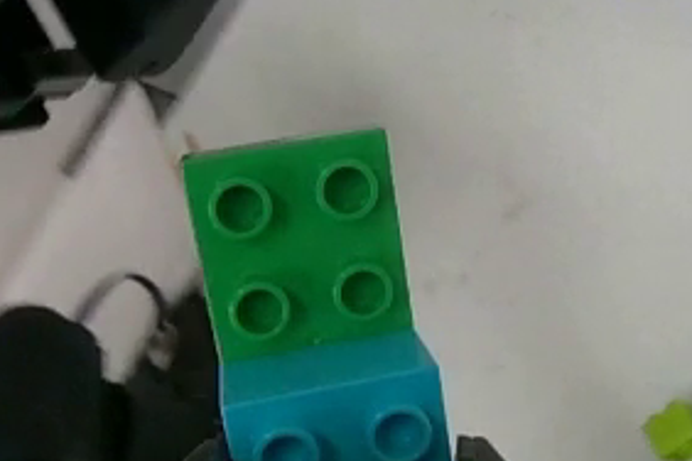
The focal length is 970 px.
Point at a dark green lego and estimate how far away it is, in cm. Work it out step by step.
Position in the image: (295, 217)
Edges: (282, 142), (316, 343)
Size in the image = sqrt((316 - 282)^2 + (343 - 142)^2) = 204 px
Physical size: about 3.1 cm
Depth = focal length * physical size / size in the image = 970 * 3.1 / 204 = 14.7 cm
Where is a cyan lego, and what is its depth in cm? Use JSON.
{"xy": [339, 442], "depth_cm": 13.9}
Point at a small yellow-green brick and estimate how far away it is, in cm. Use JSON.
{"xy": [678, 430], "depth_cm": 29.9}
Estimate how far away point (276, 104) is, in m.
0.54
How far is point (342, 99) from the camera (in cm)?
49.0
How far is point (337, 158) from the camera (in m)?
0.15
